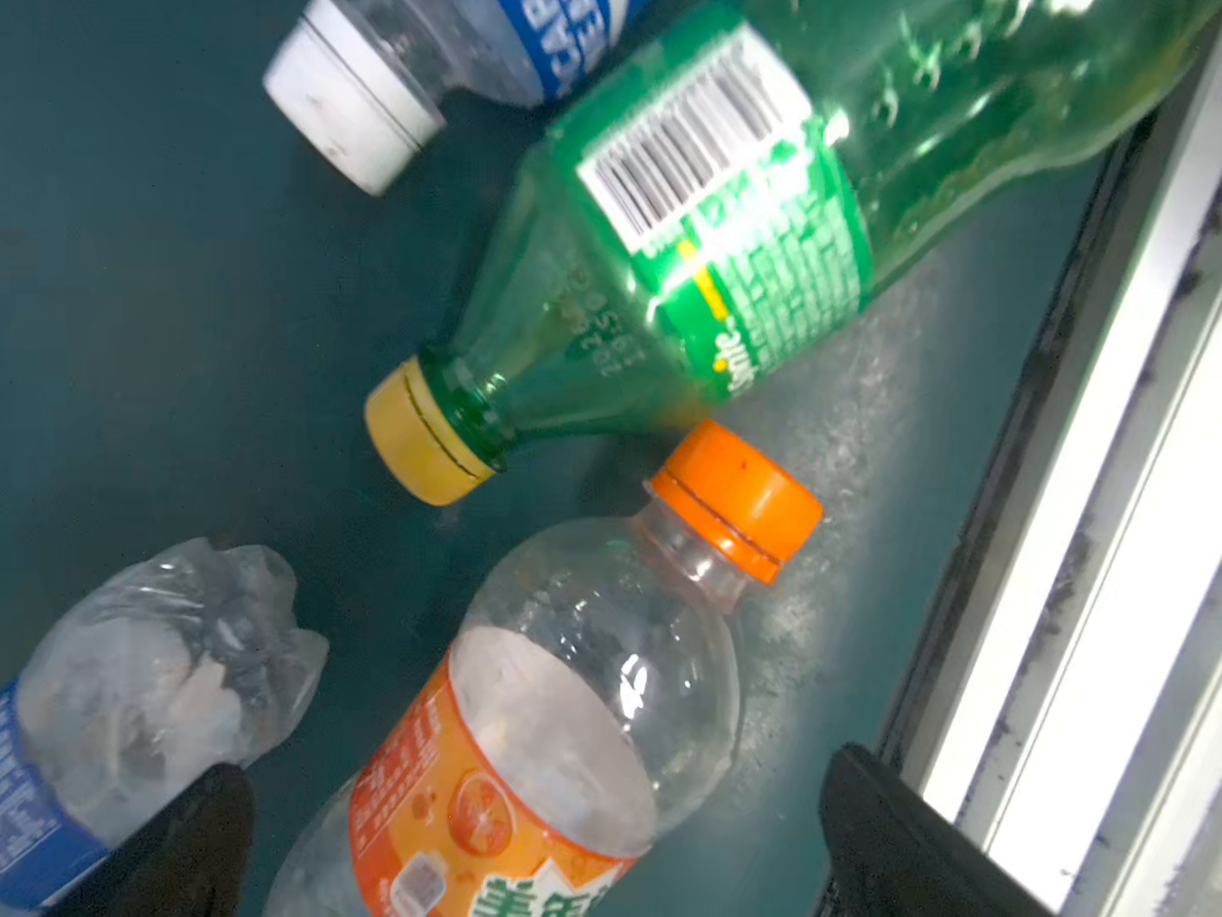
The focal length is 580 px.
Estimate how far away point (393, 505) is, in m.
0.17
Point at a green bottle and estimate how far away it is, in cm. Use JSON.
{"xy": [937, 49], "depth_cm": 8.7}
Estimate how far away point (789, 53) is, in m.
0.09
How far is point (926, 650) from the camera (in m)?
0.15
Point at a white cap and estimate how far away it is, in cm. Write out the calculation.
Position in the image: (348, 97)
Opposite edges: (302, 133), (388, 56)
Size in pixels = √((388 - 302)² + (133 - 56)²) = 115 px
Actual size ≈ 2.4 cm
Distance from the camera = focal length × actual size / size in pixels = 580 × 2.4 / 115 = 12.1 cm
